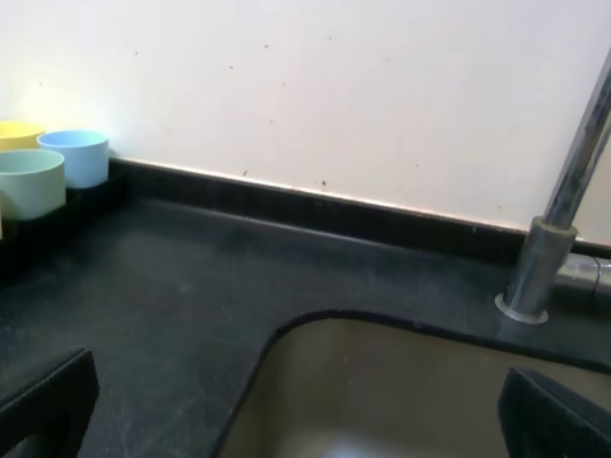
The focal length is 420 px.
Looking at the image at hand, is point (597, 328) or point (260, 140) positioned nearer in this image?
point (597, 328)

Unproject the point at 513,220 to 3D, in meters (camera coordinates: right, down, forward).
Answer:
(0.234, -0.009, 0.471)

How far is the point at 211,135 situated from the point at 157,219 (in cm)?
12.5

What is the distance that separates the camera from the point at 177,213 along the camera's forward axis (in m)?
0.536

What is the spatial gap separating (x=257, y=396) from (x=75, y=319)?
0.166 meters

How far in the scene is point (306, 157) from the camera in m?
0.497

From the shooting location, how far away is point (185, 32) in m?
0.470

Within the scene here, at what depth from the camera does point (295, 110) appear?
478 millimetres

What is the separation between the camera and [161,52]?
1.592 feet

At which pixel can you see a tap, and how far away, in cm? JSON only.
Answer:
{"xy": [582, 166], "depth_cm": 34.2}

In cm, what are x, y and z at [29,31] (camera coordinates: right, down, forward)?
(-34.5, -24.8, 51.3)

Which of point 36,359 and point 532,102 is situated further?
point 532,102

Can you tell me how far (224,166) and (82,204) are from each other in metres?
0.170

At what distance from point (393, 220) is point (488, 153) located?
4.87 inches

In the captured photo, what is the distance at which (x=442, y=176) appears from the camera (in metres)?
0.470

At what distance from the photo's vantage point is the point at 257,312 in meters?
0.376

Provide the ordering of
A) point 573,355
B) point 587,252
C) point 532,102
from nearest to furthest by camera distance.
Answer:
point 573,355 < point 532,102 < point 587,252

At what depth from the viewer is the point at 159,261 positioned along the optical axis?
0.434 m
